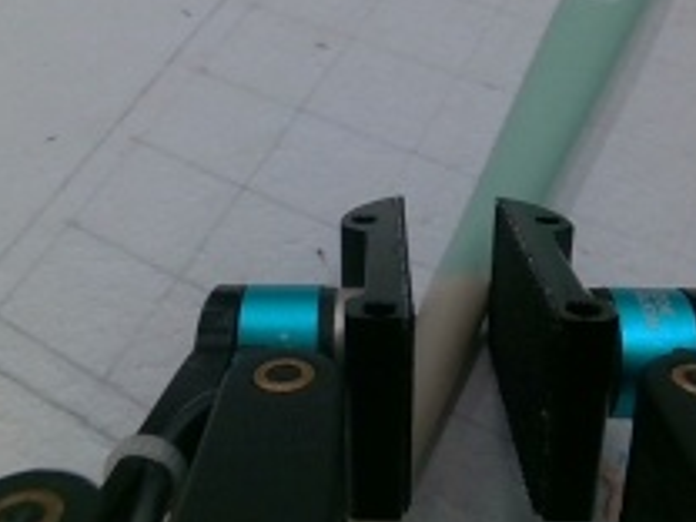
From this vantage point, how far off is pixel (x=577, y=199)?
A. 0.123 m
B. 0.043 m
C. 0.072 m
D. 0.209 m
A
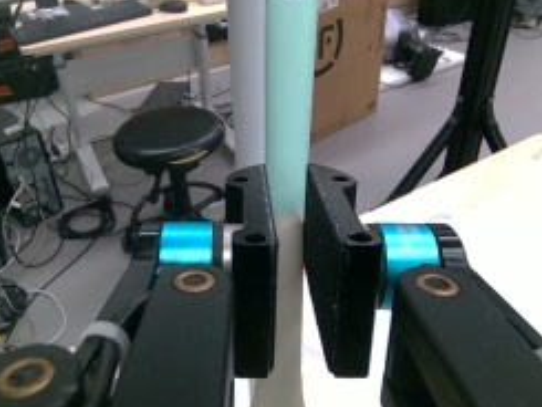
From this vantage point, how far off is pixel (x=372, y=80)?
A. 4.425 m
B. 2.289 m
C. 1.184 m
B
